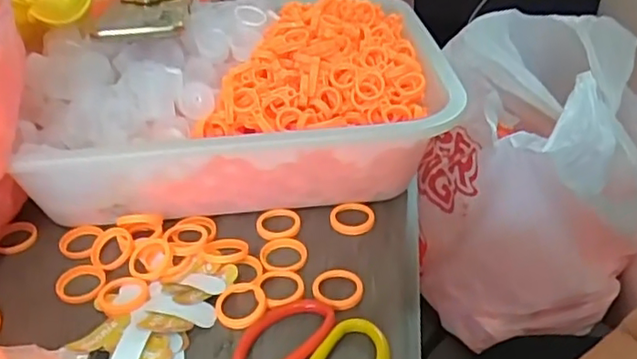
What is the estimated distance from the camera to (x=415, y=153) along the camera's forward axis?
45.6 centimetres

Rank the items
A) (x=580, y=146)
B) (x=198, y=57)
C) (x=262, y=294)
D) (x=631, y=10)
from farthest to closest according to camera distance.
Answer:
1. (x=631, y=10)
2. (x=198, y=57)
3. (x=580, y=146)
4. (x=262, y=294)

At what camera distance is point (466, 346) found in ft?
2.274

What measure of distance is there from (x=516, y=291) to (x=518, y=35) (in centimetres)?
25.9

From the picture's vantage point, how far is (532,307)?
0.639 meters

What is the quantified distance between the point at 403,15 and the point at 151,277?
346 mm

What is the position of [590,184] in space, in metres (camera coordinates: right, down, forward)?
(0.227, 0.005, 0.511)

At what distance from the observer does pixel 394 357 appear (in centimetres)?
36.2

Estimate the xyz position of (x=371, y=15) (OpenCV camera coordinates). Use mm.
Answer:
(48, -148, 561)

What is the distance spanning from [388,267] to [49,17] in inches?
13.45

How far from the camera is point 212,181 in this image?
17.89 inches

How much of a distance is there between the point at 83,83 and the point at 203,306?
0.222 metres

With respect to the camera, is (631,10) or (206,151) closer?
(206,151)

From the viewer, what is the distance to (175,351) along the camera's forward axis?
371 millimetres

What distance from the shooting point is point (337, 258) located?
438 millimetres

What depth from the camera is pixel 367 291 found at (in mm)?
410

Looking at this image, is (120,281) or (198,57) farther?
(198,57)

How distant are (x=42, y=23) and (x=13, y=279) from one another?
0.216 metres

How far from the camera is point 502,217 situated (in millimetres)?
569

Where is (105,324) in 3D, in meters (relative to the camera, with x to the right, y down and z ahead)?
(-0.143, 0.098, 0.390)

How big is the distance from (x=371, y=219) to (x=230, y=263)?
0.389 ft

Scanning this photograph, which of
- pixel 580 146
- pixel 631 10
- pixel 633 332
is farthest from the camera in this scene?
pixel 631 10

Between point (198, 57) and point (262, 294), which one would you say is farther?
point (198, 57)
